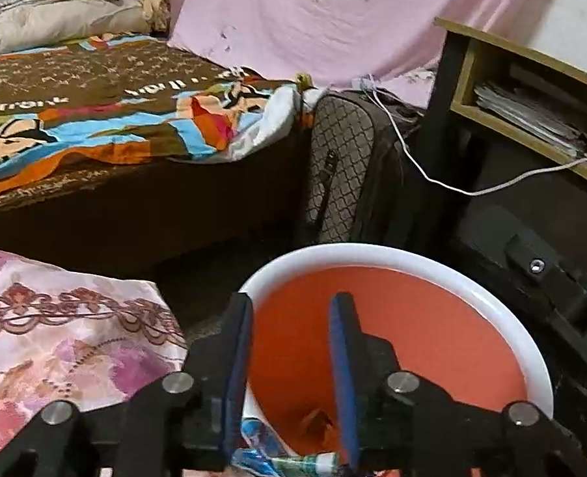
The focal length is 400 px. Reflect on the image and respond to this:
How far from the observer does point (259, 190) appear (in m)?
0.84

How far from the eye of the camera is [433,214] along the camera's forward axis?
74.8cm

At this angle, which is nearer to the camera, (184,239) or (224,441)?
(224,441)

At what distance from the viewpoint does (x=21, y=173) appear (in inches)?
20.04

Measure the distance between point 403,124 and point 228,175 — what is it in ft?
1.19

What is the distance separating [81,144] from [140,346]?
487 millimetres

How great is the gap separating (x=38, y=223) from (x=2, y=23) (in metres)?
1.51

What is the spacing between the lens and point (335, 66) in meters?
1.16

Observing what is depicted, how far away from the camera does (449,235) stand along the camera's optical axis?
3.430 ft

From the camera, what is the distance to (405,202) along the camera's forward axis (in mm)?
752

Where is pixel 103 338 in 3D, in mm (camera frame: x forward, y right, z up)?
(205, -107, -59)

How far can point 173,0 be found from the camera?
1.74 m

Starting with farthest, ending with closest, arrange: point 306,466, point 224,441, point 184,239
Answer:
point 184,239 > point 306,466 > point 224,441

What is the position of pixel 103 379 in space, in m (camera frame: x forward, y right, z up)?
(0.180, -0.096, -0.074)

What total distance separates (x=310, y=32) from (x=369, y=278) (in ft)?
3.52

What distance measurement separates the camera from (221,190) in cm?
75.7

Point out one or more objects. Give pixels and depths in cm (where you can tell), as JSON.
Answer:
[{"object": "crumpled brown scrap", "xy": [318, 422]}, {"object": "suitcase", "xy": [354, 177], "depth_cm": 81.4}, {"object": "squashed blue-green tube", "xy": [289, 464], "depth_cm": 18.0}, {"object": "bed", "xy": [48, 132], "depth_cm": 68.5}]

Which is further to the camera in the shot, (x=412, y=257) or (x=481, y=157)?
(x=481, y=157)
